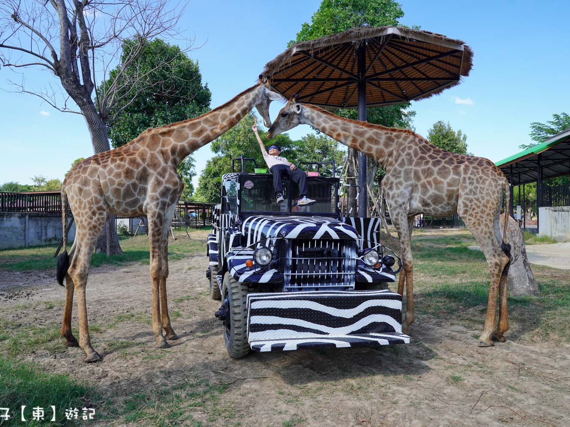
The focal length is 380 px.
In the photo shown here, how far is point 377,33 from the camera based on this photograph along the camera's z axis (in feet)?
24.5

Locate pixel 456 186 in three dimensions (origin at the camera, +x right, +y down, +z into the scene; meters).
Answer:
(2.46, -0.39, 5.55)

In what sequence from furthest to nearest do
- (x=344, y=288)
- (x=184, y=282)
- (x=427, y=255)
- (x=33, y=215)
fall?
(x=33, y=215) > (x=427, y=255) > (x=184, y=282) > (x=344, y=288)

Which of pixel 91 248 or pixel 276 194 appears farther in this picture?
pixel 276 194

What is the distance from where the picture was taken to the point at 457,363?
4.67 m

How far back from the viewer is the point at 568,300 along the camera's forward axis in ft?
23.9

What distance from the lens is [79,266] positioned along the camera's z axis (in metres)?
5.09

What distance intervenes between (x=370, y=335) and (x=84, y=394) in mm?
3000

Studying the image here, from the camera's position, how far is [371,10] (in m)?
19.2

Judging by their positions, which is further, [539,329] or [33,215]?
[33,215]

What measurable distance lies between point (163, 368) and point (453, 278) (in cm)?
783

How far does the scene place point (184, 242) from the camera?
20982mm

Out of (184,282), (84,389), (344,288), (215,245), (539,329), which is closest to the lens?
(84,389)

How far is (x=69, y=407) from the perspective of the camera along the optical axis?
11.2ft

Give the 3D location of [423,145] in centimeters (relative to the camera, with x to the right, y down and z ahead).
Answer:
(215, -106, 600)

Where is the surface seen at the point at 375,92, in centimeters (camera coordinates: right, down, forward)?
(255, -340, 1081)

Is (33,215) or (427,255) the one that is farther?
(33,215)

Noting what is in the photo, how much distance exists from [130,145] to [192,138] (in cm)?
92

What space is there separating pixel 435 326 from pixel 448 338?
559 millimetres

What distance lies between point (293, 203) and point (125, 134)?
20.3 meters

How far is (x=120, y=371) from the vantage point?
4419 mm

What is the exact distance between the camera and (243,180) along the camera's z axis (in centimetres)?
618

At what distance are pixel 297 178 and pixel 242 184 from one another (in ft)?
2.93
